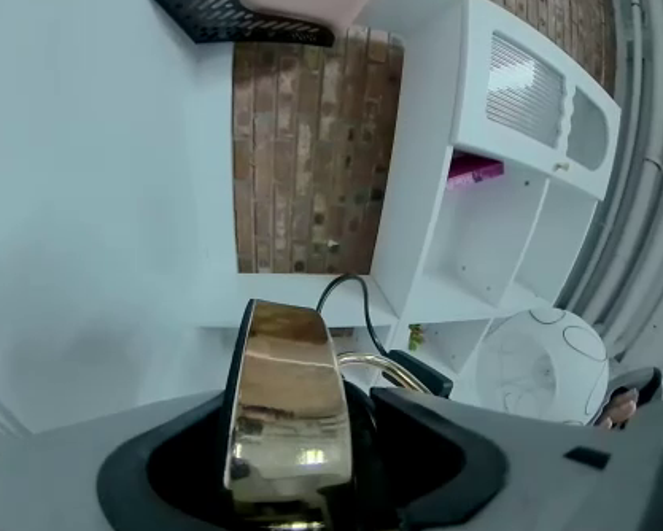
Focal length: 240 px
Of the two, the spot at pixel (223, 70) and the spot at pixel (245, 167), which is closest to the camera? The spot at pixel (223, 70)
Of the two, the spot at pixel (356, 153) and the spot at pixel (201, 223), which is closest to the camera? The spot at pixel (201, 223)
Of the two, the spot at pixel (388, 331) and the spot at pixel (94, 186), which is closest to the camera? The spot at pixel (94, 186)
